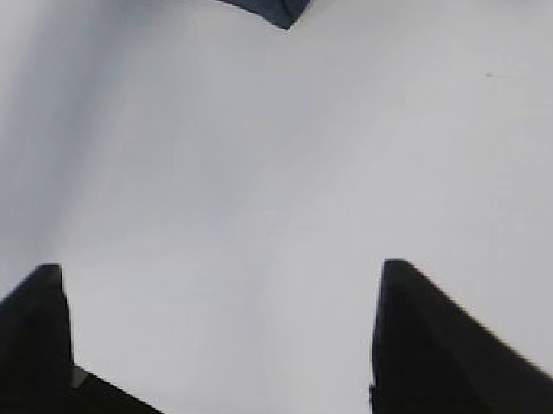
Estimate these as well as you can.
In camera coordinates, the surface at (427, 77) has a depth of 320 mm.
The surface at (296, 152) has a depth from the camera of 331 mm.
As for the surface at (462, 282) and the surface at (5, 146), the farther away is the surface at (5, 146).
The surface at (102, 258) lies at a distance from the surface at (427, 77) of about 178 mm.
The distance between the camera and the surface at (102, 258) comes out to 351 mm.
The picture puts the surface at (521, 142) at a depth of 309 mm.
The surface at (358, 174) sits 324 mm from the camera.
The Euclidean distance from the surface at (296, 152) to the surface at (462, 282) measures 92 mm.
